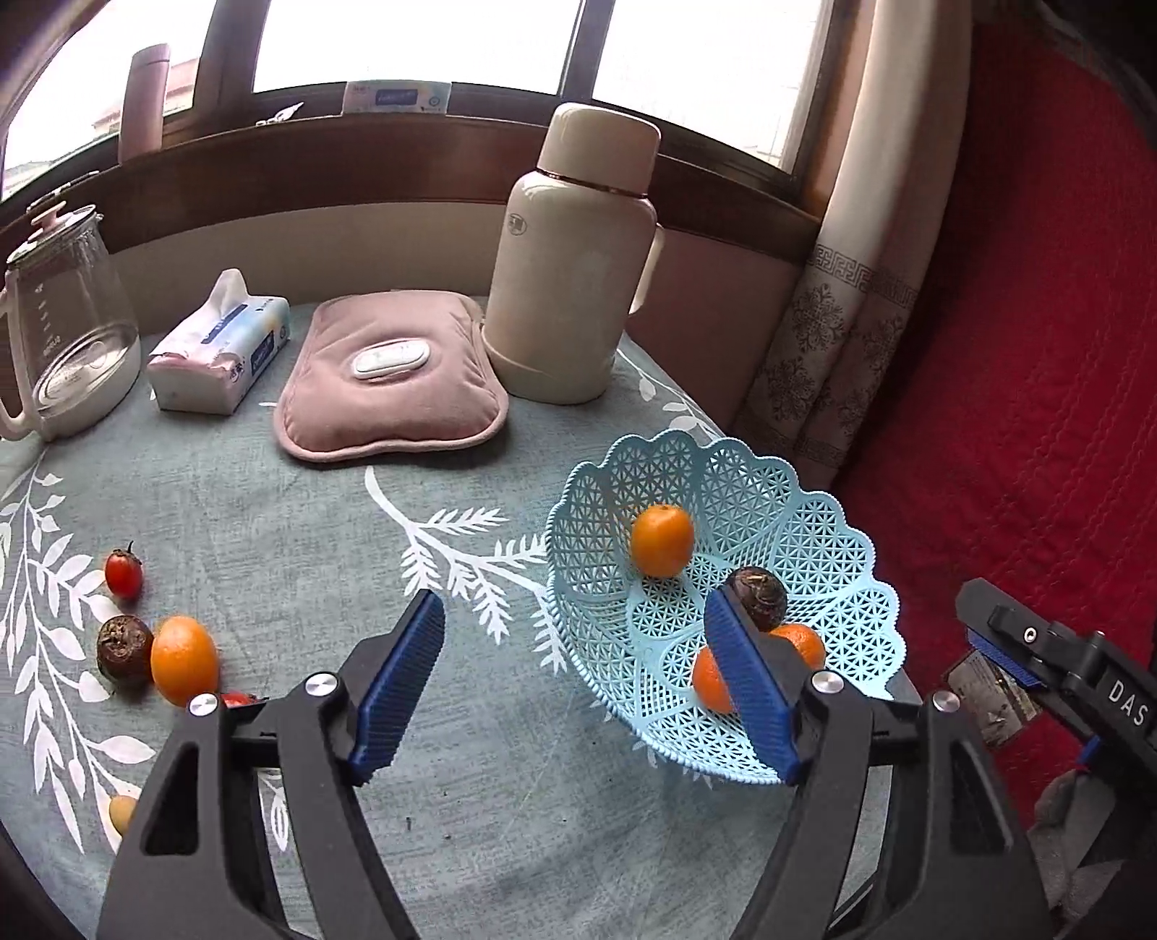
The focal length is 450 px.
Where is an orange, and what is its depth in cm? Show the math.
Position in the image: (664, 530)
Edge pixels: (657, 577), (666, 504)
Size in pixels = √((666 − 657)² + (577 − 504)²) = 74 px
Physical size ≈ 4.2 cm
Depth = focal length × physical size / size in pixels = 450 × 4.2 / 74 = 25.5 cm
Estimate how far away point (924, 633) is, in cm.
72.4
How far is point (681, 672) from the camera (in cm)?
21.9
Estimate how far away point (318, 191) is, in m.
0.375
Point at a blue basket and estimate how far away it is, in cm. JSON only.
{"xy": [633, 631], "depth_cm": 23.3}
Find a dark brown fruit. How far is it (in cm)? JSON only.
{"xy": [761, 592], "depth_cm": 23.6}
